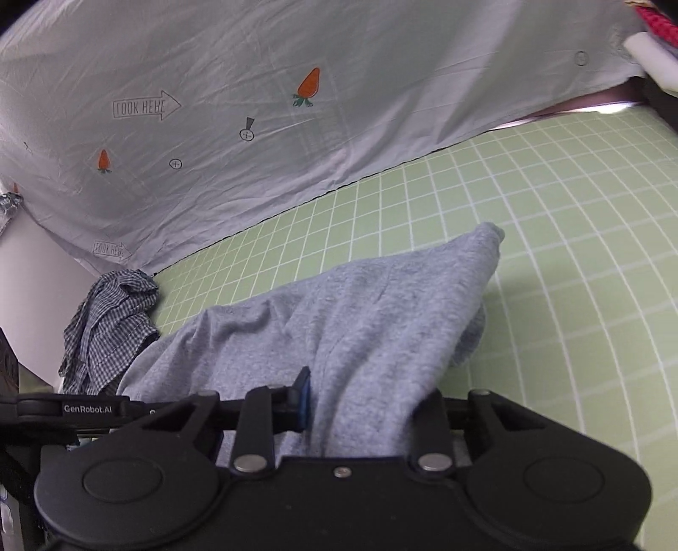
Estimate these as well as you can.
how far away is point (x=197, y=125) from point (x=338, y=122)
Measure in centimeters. 25.6
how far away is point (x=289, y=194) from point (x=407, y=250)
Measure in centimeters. 29.5
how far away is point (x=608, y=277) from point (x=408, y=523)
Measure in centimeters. 26.9
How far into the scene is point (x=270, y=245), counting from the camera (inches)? 19.3
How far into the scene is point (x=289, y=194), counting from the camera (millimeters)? 540
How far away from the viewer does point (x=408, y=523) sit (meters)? 0.041
